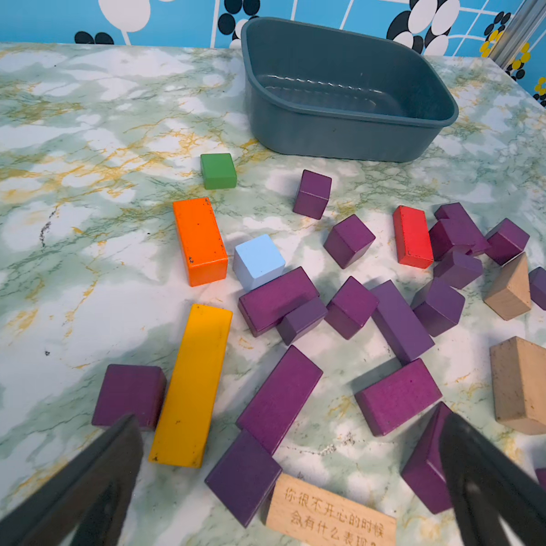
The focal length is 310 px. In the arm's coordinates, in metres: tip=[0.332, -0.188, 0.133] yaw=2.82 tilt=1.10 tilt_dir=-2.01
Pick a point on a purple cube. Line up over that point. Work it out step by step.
Purple cube: pixel (134, 385)
Spot straight below the gripper: (246, 455)
Offset right in the image ≈ -0.066 m
Offset up in the image ≈ 0.031 m
Image right, in the arm's axes = (cos(yaw), sin(yaw)) = (cos(2.82), sin(2.82)) = (-0.949, 0.316)
Image up, in the arm's axes = (-sin(yaw), cos(yaw)) = (-0.316, -0.949)
Move = offset right * image right + offset up * image up = -0.066 * (-0.949, 0.316) + 0.031 * (-0.316, -0.949) = (0.053, -0.050) m
Target = tip + move = (0.332, -0.188) + (0.053, -0.050) = (0.385, -0.238) m
Length of the move = sqrt(0.053^2 + (-0.050)^2) = 0.073 m
Lined up before the move (within 0.02 m)? 0.073 >= 0.02, so no
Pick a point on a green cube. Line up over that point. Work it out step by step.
Green cube: pixel (219, 173)
Spot straight below the gripper: (246, 455)
Offset right in the image ≈ -0.041 m
Offset up in the image ≈ 0.215 m
Image right, in the arm's axes = (cos(yaw), sin(yaw)) = (cos(2.82), sin(2.82)) = (-0.949, 0.316)
Image up, in the arm's axes = (-sin(yaw), cos(yaw)) = (-0.316, -0.949)
Move = offset right * image right + offset up * image up = -0.041 * (-0.949, 0.316) + 0.215 * (-0.316, -0.949) = (-0.029, -0.217) m
Target = tip + move = (0.332, -0.188) + (-0.029, -0.217) = (0.303, -0.405) m
Length of the move = sqrt((-0.029)^2 + (-0.217)^2) = 0.219 m
Lined up before the move (within 0.02 m)? 0.219 >= 0.02, so no
